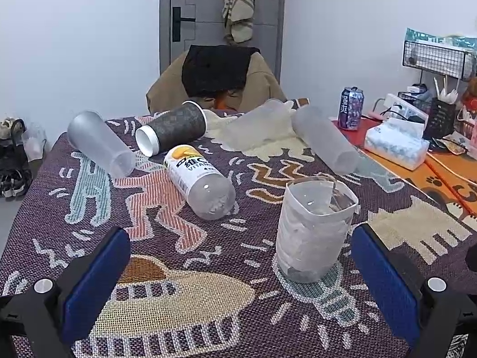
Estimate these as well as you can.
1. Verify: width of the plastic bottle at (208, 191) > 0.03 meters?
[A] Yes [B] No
A
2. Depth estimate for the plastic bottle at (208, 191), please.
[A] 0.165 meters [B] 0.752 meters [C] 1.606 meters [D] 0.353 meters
D
